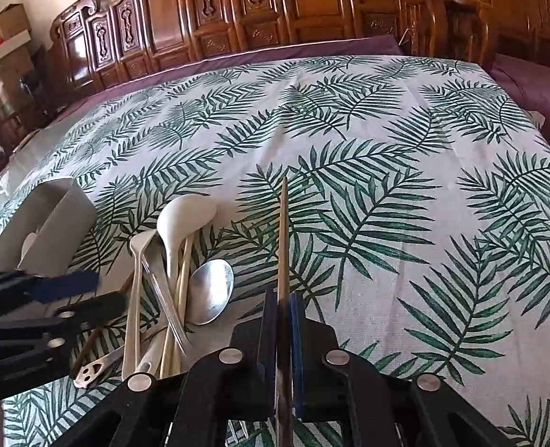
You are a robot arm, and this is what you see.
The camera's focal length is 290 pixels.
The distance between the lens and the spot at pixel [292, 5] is 932 mm.
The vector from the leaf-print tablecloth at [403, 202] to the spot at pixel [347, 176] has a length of 59 mm.
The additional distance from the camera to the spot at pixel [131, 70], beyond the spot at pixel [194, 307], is 1085 mm.
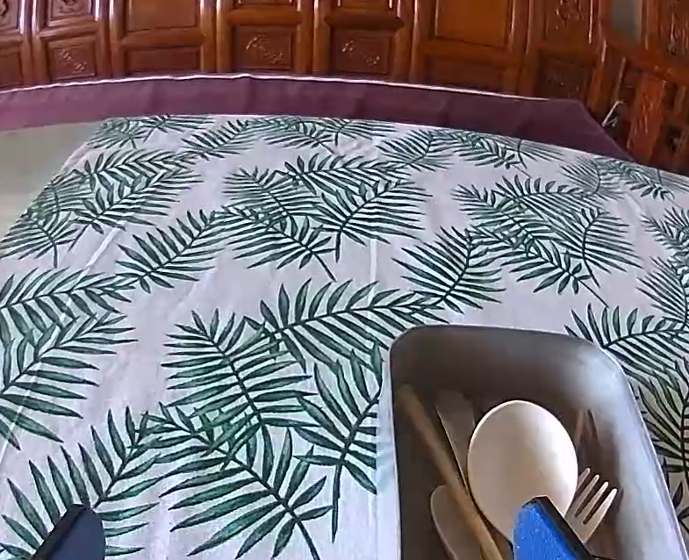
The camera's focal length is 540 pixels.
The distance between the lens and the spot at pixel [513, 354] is 262 mm.
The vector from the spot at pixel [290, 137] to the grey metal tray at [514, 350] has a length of 388 mm.
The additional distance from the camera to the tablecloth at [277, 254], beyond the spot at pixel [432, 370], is 128 mm.
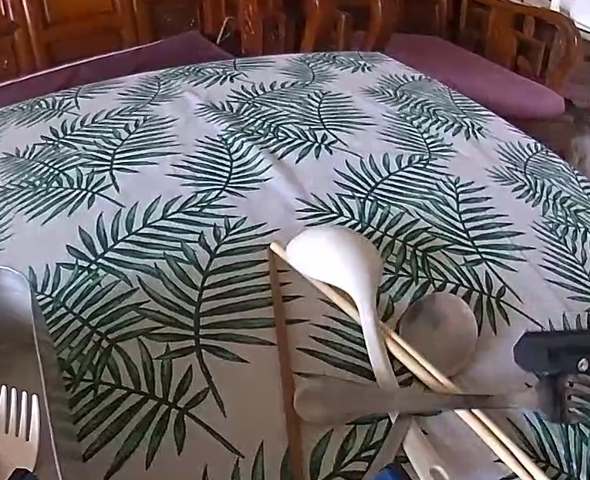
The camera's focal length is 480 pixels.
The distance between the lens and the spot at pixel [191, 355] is 230 mm.
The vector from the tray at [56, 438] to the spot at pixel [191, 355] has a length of 101 mm.
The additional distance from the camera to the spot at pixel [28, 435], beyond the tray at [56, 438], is 36 mm.
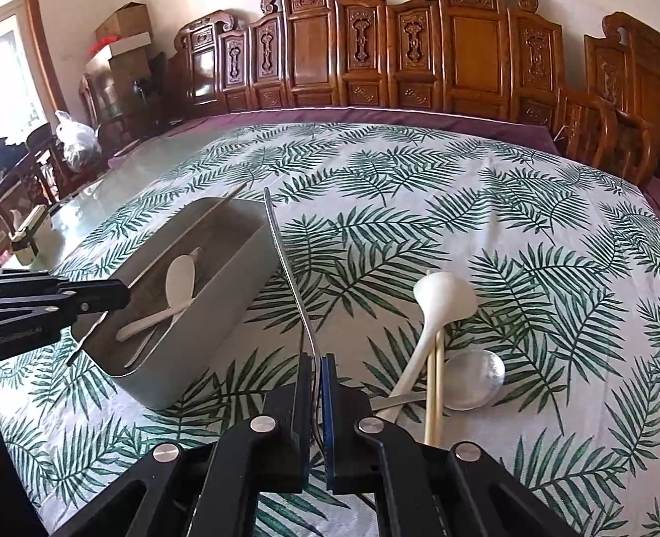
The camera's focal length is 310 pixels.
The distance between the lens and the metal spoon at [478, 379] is 177 mm.
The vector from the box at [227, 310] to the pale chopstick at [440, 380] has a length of 170 mm.
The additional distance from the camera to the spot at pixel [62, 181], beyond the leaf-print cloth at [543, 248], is 850 mm.
